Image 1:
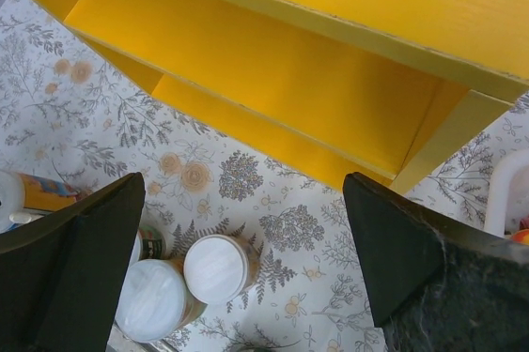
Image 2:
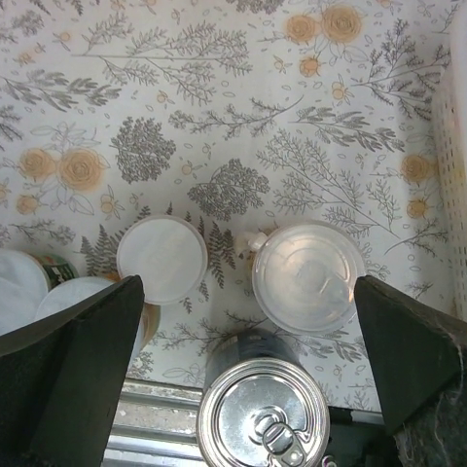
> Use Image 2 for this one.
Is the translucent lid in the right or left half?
right
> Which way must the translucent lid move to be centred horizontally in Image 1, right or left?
right
